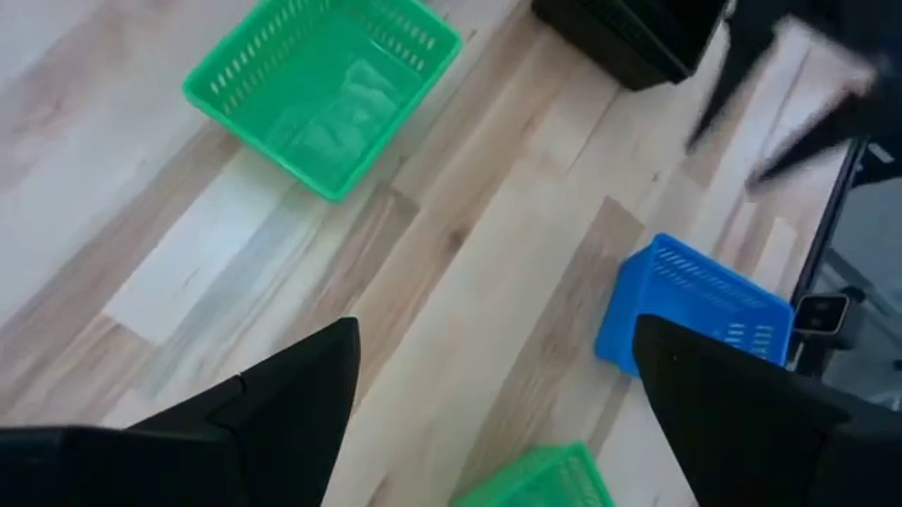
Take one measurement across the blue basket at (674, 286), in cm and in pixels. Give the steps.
Physical span ≈ 15.1 cm
Opposite edges: (613, 292), (787, 348)
Span in pixels = √((787 - 613)² + (348 - 292)²) = 183 px
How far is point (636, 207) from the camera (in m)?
0.431
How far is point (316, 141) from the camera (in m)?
0.345
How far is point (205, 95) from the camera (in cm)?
28.4
